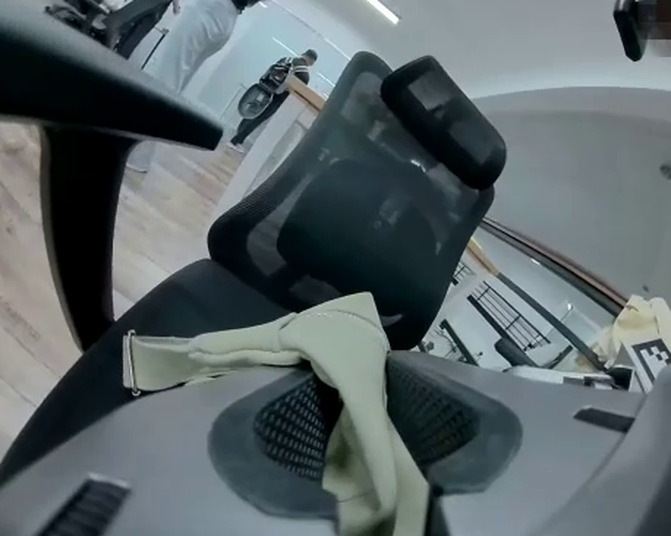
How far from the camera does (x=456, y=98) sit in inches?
14.60

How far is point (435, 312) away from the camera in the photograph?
0.464m

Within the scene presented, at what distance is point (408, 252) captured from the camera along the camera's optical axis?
1.439ft

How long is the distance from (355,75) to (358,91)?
40 mm

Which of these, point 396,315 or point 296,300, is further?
point 396,315

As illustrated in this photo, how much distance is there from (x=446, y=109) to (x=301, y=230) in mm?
418

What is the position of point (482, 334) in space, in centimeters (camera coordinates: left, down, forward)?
(-388.9, 190.3, 510.0)

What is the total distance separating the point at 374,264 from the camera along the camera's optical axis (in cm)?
42.0

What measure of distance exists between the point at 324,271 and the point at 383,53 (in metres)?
4.802

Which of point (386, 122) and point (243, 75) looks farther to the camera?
point (243, 75)

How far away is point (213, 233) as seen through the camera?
346 mm

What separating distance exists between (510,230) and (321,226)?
3.369 feet

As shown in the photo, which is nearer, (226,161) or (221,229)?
(221,229)

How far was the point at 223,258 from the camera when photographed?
35.7cm

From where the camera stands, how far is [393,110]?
0.391m

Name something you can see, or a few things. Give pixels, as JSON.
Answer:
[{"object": "flat strap", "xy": [195, 355]}]

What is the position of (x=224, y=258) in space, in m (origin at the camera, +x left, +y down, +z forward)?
(0.185, -0.013, 0.357)

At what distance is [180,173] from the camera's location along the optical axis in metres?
1.286
